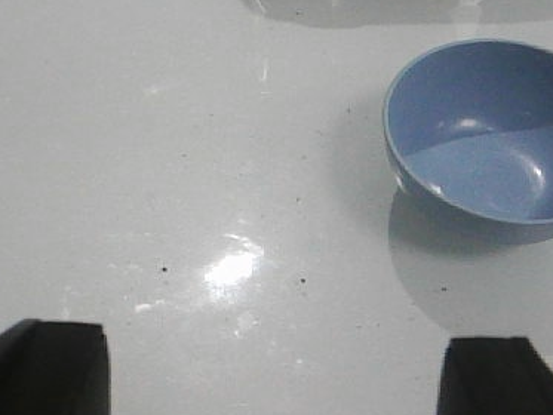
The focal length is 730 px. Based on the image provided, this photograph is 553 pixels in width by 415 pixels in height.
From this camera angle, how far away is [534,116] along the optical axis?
0.445 meters

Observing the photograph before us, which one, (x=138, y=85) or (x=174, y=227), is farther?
(x=138, y=85)

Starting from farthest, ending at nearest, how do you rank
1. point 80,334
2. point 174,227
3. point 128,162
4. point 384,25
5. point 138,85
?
point 384,25 → point 138,85 → point 128,162 → point 174,227 → point 80,334

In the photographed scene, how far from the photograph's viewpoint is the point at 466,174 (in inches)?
17.36

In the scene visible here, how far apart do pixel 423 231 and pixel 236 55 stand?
18.7 centimetres

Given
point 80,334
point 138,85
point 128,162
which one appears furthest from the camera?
point 138,85

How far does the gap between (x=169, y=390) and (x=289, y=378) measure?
6.0 cm

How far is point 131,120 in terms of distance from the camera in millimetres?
472

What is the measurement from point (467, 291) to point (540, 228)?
0.188ft

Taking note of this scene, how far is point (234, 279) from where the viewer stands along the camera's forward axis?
0.402m

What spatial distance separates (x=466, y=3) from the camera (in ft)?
1.767

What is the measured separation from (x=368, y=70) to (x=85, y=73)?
19.3 centimetres

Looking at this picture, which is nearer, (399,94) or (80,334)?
(80,334)

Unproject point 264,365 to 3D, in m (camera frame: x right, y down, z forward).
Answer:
(-0.006, 0.081, 0.372)

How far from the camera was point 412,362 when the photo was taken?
372 mm

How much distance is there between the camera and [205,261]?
409 mm

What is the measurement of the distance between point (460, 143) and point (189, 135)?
0.561 feet

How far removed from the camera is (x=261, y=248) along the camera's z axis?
0.414m

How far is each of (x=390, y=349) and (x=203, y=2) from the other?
30.2cm

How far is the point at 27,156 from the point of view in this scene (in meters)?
0.456

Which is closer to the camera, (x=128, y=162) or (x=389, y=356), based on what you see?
(x=389, y=356)

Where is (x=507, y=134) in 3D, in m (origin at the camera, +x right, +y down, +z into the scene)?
(0.144, -0.046, 0.452)

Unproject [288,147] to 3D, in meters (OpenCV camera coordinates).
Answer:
(0.008, -0.038, 0.459)
